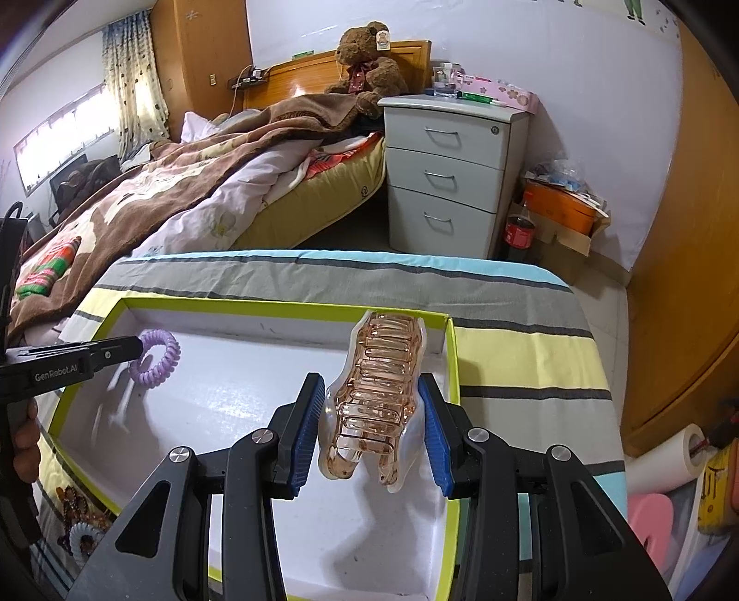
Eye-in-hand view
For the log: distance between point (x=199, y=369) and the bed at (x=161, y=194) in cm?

About 79.8 cm.

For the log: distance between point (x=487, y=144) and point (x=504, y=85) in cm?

About 37.8 cm.

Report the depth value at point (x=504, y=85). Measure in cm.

About 66.7 cm.

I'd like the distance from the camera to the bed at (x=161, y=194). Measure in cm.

About 64.5 cm.

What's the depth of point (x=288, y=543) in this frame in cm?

About 10.0 cm.

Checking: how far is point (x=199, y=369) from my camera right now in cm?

About 17.2 cm.

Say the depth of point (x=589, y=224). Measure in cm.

About 72.7 cm.

